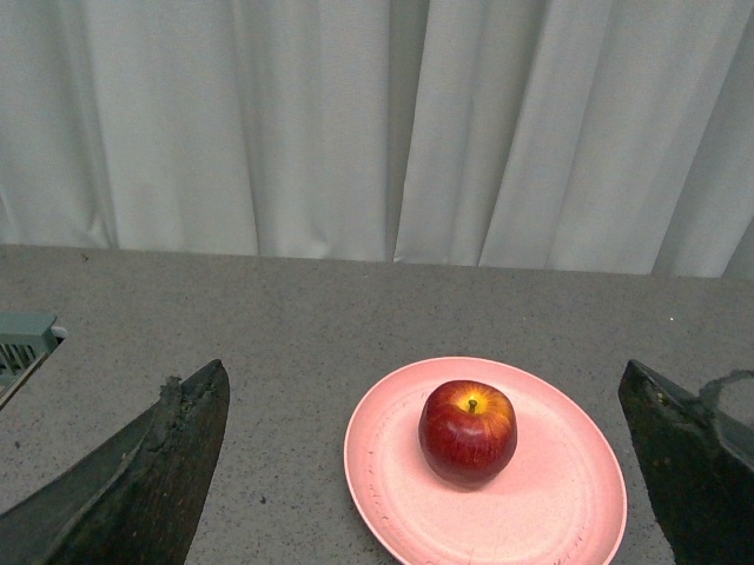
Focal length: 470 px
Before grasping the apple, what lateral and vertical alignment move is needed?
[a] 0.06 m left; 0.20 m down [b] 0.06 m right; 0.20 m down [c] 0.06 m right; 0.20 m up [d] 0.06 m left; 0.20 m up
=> b
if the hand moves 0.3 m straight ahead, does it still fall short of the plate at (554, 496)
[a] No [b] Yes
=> a
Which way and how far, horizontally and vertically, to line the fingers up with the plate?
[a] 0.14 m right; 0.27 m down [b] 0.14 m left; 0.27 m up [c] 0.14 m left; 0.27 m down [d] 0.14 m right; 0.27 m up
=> a
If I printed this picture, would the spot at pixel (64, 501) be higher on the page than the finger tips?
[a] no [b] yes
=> a
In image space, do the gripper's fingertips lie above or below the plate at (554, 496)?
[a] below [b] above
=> b
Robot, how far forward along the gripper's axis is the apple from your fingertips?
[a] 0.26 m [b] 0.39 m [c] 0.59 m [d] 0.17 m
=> d
